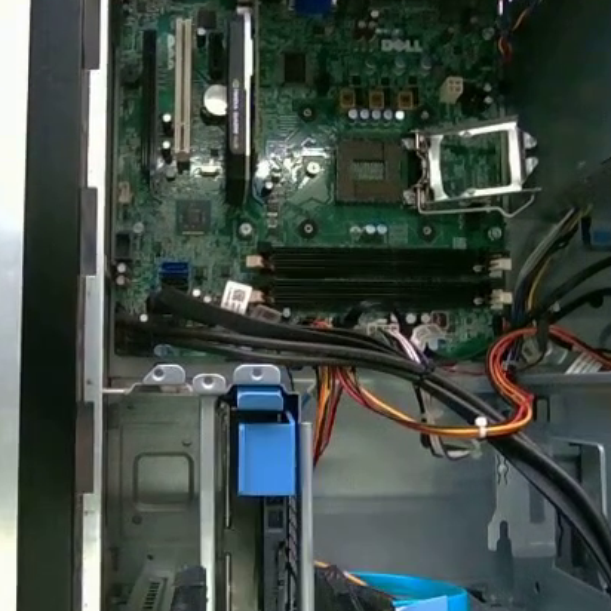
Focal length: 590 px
Operator: Would you mind estimating how wide the square chip near (x=370, y=174) is?
A: 0.041 metres B: 0.020 metres
Robot: A
Operator: Work out how far the square chip near (x=370, y=174) is from the camera's viewpoint.
A: 0.796 metres B: 0.169 metres C: 1.729 metres D: 0.366 metres
Robot: D
